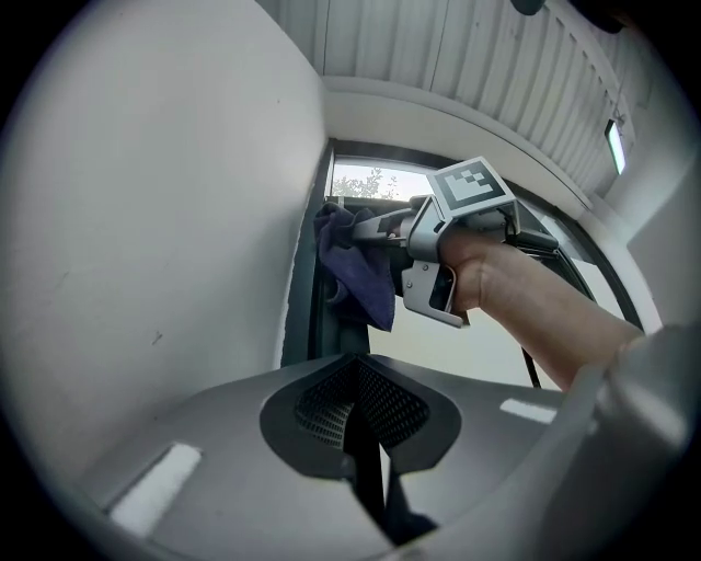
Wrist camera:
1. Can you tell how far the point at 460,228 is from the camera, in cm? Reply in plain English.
Around 13.8 cm.
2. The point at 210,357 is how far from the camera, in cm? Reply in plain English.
Its depth is about 7.1 cm.
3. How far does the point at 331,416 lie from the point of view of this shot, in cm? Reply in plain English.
Around 7.7 cm.
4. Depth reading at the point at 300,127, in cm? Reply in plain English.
I'd say 24.8 cm.
